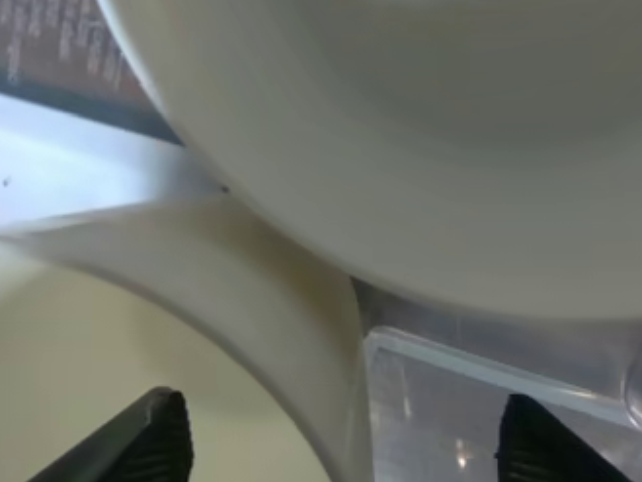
Tell me how far into the scene the white bowl at pixel (572, 86) sits, measured from the camera. (Unit: metres)
Its depth is about 0.118m.
From the wrist camera's point of view, how high or low is the white bowl at pixel (572, 86) relative to the gripper's aim (metres)?
Looks like 0.044m up.
I need to center on the white bowl at pixel (572, 86). Shift left or right?
Right, I think.
